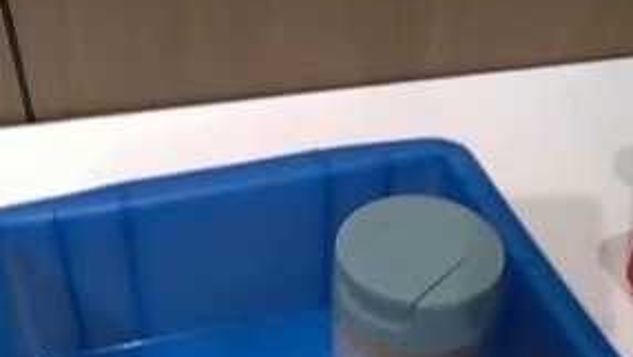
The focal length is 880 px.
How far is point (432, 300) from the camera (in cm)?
23.7
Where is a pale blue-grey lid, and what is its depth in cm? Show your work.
Position in the image: (417, 269)
Opposite edges: (335, 274), (501, 274)
Size in pixels = 501 − 335 = 166 px
Actual size ≈ 4.6 cm
Distance = focal length × actual size / size in pixels = 880 × 4.6 / 166 = 24.4 cm
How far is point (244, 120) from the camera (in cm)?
46.1
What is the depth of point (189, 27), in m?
0.44
